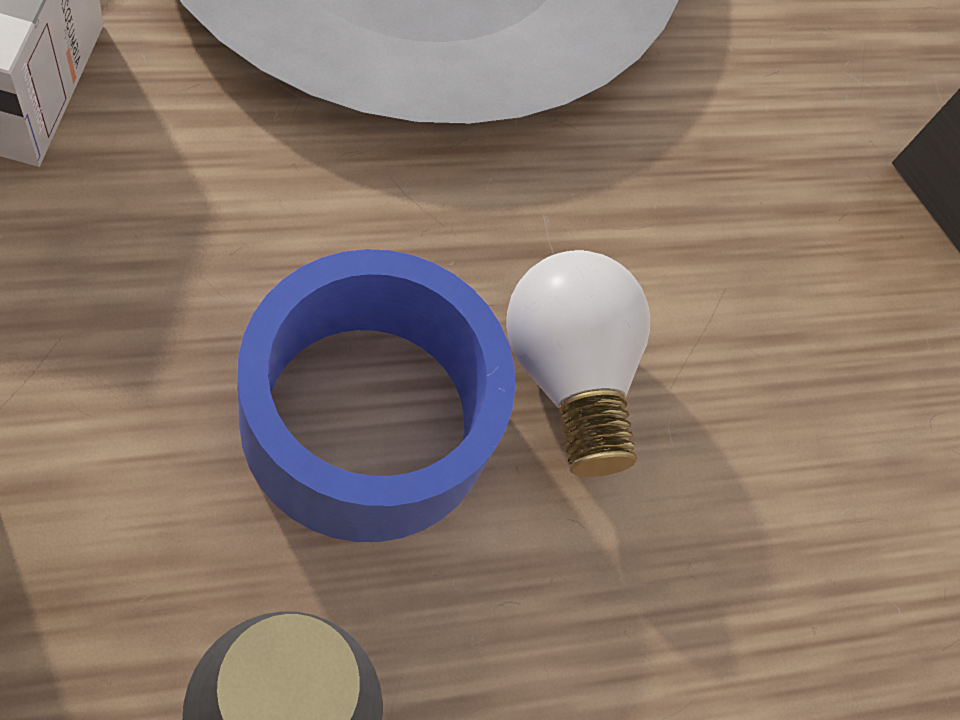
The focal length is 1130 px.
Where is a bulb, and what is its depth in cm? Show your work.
Location: (583, 351)
Edge pixels: (578, 251), (578, 475)
Size in pixels = 475 - 251 = 224 px
Actual size: about 8.4 cm
Depth = focal length * actual size / size in pixels = 1130 * 8.4 / 224 = 42.4 cm
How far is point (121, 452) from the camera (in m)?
0.41
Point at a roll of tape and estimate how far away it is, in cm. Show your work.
Location: (402, 312)
Edge pixels: (376, 250), (376, 541)
Size in pixels = 541 - 250 = 291 px
Actual size: about 10.5 cm
Depth = focal length * actual size / size in pixels = 1130 * 10.5 / 291 = 40.8 cm
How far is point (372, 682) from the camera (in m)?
0.28
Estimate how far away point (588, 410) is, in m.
0.41
